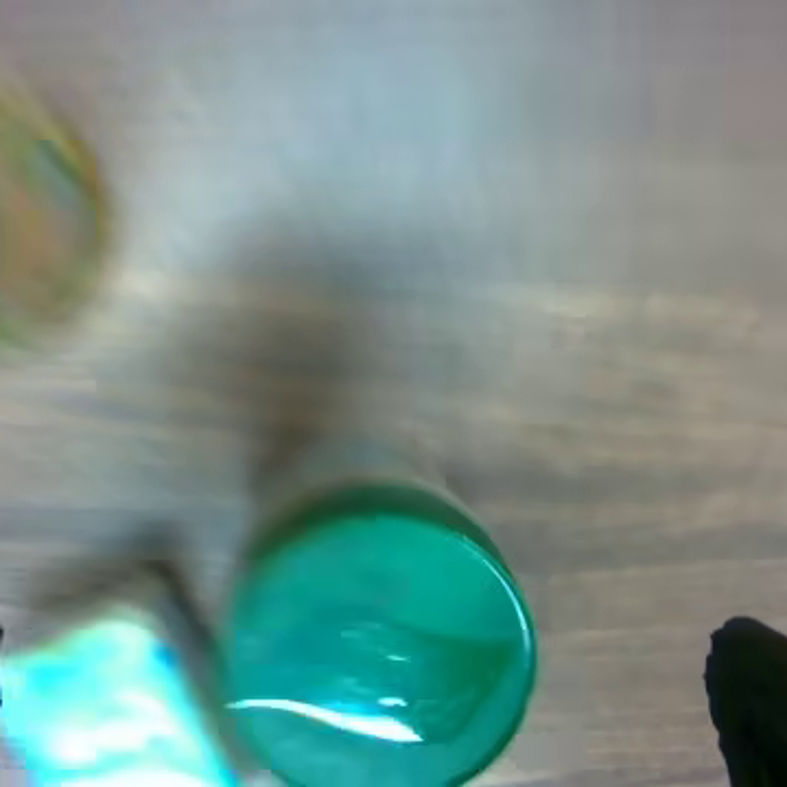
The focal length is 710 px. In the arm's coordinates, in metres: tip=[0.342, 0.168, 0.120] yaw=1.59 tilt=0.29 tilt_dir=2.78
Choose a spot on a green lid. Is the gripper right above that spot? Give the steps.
Green lid: pixel (379, 656)
Where the gripper would land: (345, 535)
Error right in the image ≈ 0.007 m
Error up in the image ≈ -0.025 m
Image right, in the arm's axes = (cos(yaw), sin(yaw)) = (cos(1.59), sin(1.59)) = (-0.019, 1.000)
Image up, in the arm's axes = (-sin(yaw), cos(yaw)) = (-1.000, -0.019)
Move = error right * image right + error up * image up = 0.007 * (-0.019, 1.000) + (-0.025) * (-1.000, -0.019) = (0.025, 0.007) m
Target = tip + move = (0.342, 0.168) + (0.025, 0.007) = (0.367, 0.175) m
Length of the move = sqrt(0.025^2 + 0.007^2) = 0.026 m
Lined up (within 0.02 m)? 0.026 >= 0.02, so no
